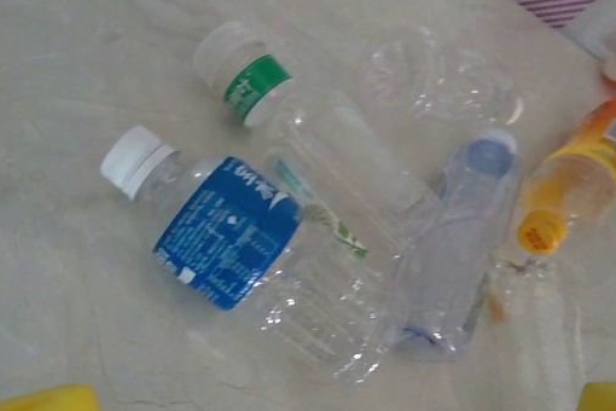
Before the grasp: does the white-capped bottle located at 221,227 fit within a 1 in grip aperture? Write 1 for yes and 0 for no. 0
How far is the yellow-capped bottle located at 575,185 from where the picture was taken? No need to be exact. 14 in
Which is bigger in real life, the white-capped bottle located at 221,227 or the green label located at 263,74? The white-capped bottle
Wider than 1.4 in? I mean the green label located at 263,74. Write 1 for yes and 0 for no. 0
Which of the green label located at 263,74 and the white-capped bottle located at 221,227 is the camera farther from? The green label
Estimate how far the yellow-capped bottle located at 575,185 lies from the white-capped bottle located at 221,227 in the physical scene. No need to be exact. 11 in
